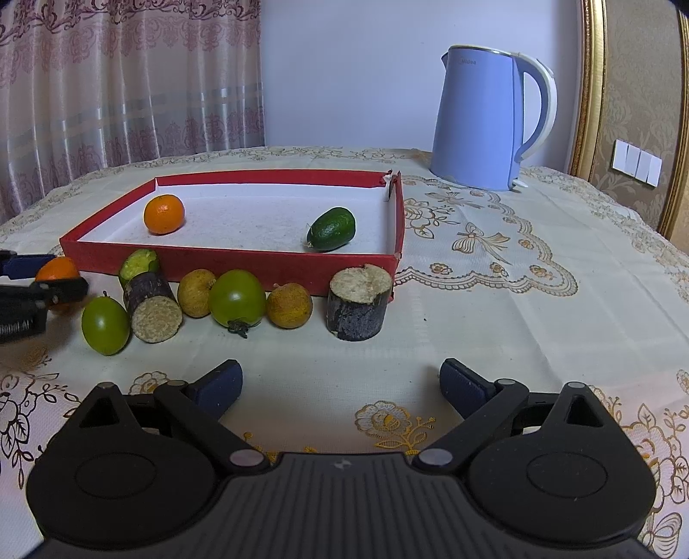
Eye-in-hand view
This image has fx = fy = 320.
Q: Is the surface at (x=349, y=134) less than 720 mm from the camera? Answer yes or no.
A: No.
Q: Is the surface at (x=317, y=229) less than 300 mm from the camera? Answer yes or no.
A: Yes.
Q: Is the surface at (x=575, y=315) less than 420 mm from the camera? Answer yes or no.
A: Yes.
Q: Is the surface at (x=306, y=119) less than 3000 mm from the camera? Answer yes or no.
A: Yes.
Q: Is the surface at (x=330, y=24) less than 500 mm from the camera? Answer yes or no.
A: No.
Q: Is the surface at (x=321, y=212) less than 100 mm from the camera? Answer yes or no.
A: No.
